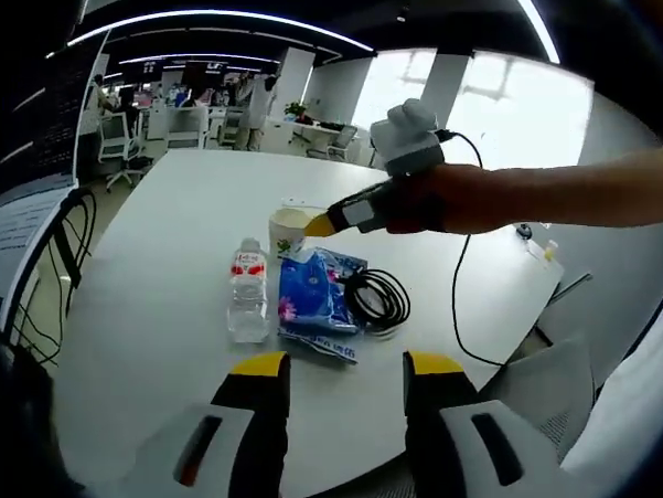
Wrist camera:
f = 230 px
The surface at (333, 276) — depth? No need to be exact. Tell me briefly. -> About 0.4 m.
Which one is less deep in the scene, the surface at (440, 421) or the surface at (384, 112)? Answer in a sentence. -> It looks like the surface at (440, 421) is nearer.
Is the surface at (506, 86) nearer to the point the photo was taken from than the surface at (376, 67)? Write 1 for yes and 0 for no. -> 1
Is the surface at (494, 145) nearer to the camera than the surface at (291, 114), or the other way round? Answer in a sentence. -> The closer one is the surface at (494, 145).
